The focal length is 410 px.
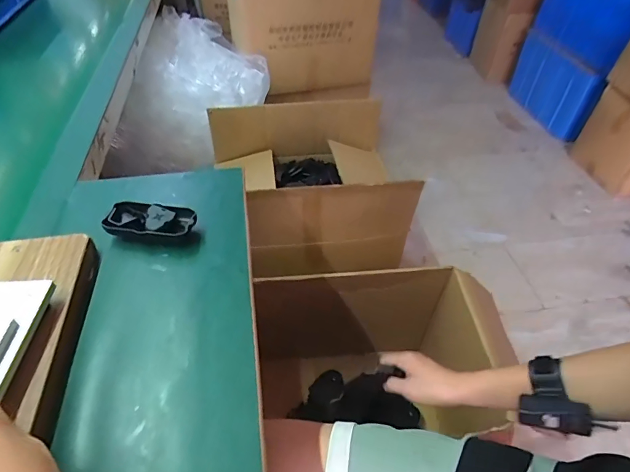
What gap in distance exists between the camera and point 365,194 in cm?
90.1

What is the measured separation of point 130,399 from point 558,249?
5.524 ft

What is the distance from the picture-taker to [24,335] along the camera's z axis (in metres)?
0.373

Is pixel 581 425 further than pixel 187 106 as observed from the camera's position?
No

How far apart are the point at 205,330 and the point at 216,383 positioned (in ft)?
0.208

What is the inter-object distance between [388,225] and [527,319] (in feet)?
2.565

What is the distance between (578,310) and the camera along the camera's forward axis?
4.793ft

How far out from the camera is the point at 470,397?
53.0 centimetres

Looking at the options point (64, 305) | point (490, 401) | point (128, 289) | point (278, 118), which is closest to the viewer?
point (64, 305)

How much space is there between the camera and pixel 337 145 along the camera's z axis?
122.6 centimetres

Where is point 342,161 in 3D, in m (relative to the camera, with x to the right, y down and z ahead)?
(0.089, -0.236, 1.296)

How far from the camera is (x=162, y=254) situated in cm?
50.6

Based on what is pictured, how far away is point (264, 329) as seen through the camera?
45.12 inches

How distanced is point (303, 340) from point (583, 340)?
40.78 inches

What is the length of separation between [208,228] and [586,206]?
201.3cm

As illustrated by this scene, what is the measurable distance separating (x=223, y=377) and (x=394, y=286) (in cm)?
67.2

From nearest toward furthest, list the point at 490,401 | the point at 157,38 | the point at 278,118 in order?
the point at 490,401, the point at 278,118, the point at 157,38

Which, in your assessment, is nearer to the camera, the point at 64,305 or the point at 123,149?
the point at 64,305

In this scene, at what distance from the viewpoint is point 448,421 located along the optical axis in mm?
721

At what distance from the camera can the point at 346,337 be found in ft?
3.948

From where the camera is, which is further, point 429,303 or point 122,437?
point 429,303

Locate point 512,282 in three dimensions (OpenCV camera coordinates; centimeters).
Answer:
(71.3, 16.8, 147.1)

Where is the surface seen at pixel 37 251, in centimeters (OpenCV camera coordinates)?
(-31.9, 1.7, 46.9)
